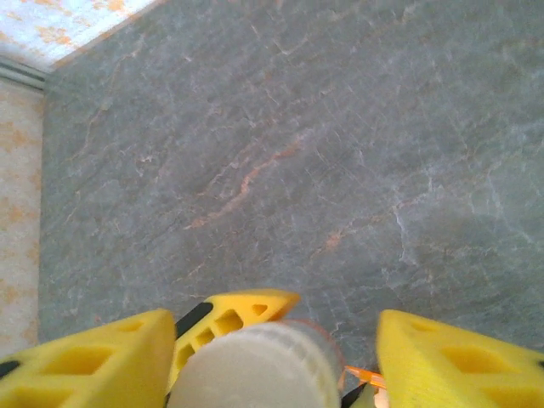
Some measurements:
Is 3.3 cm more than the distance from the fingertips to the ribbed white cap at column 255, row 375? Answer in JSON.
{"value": true}
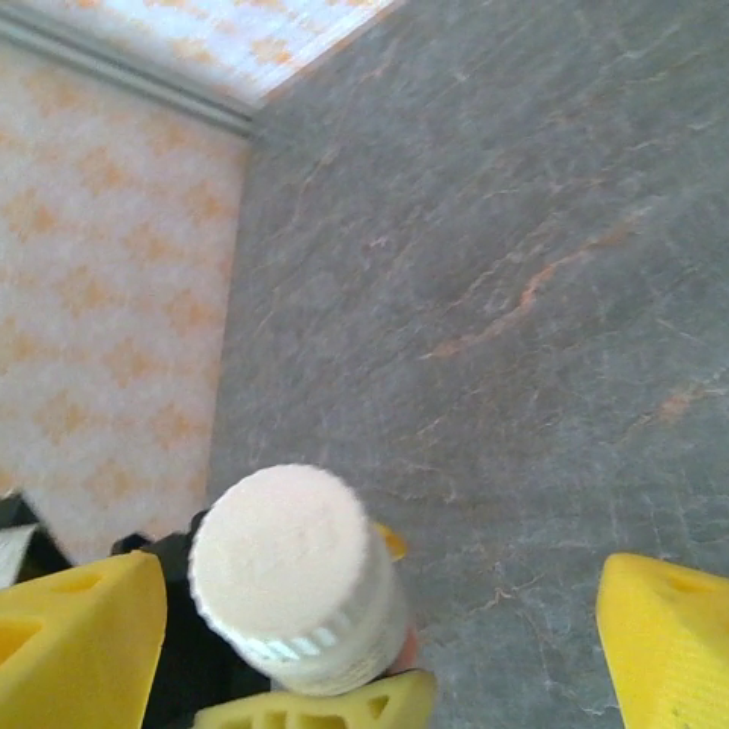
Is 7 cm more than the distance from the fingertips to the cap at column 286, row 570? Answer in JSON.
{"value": true}
